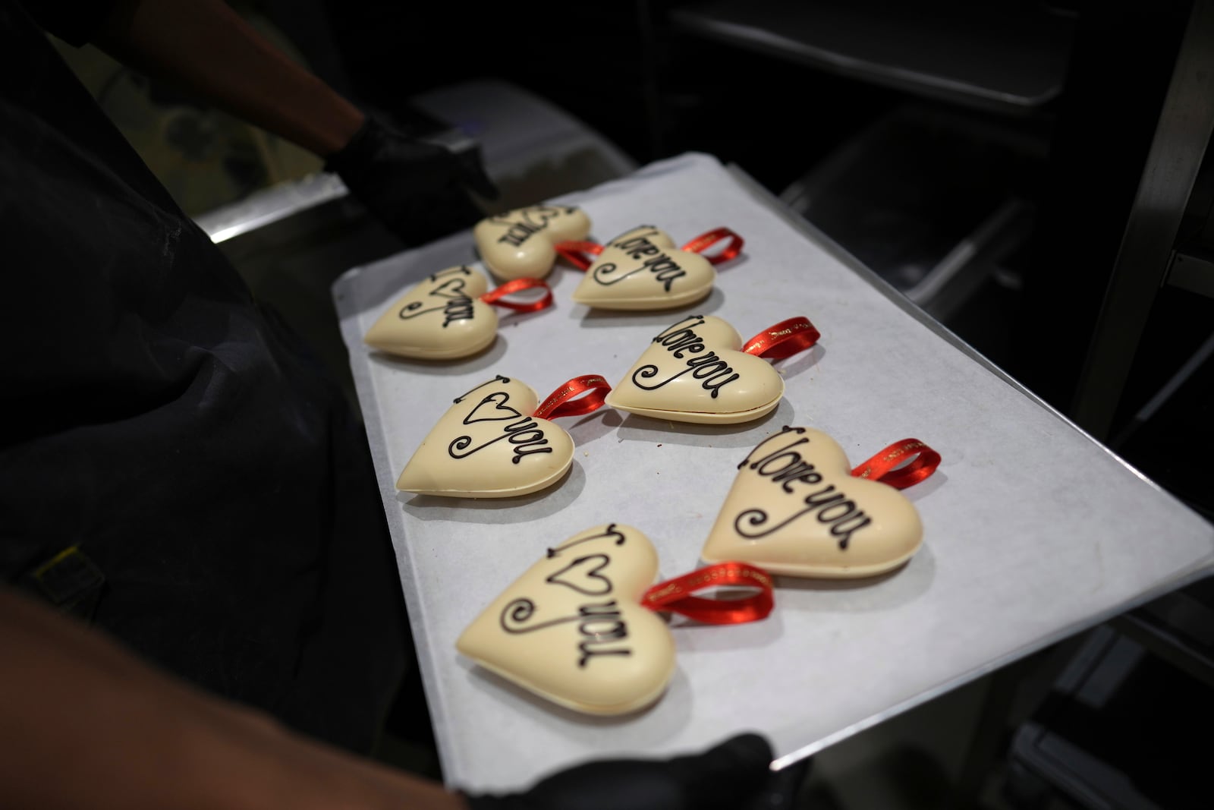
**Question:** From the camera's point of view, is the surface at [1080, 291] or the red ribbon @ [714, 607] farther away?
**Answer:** The surface at [1080, 291].

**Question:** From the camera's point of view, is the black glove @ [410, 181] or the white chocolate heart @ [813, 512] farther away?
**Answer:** The black glove.

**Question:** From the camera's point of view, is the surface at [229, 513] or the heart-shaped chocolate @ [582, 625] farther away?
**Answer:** The surface at [229, 513].

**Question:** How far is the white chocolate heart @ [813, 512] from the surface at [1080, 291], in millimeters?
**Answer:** 378 millimeters.

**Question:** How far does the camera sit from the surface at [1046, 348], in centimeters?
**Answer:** 83 centimeters.

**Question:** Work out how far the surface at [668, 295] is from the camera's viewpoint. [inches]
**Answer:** 29 inches.

